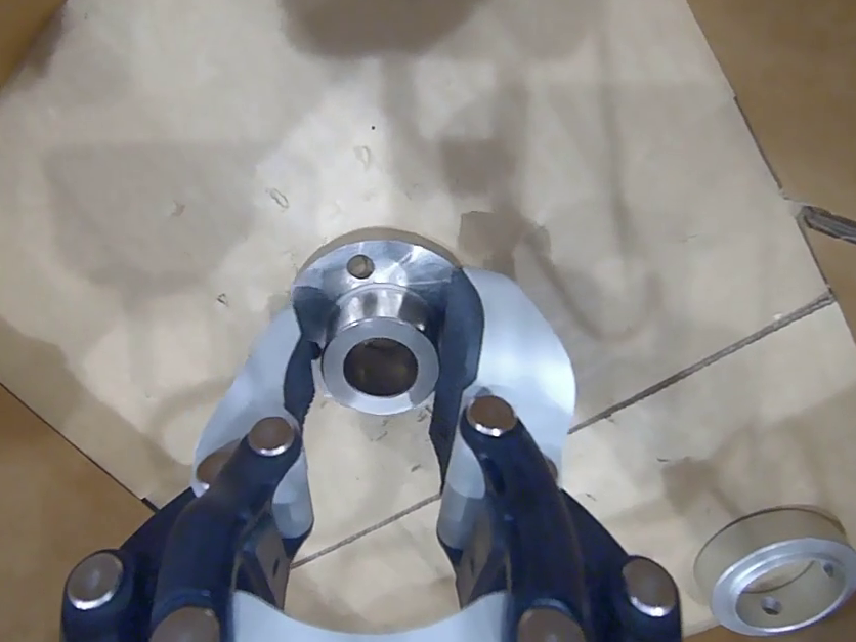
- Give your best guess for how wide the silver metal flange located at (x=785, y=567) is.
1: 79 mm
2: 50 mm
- 2
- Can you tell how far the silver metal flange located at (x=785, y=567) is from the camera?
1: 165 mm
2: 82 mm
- 1
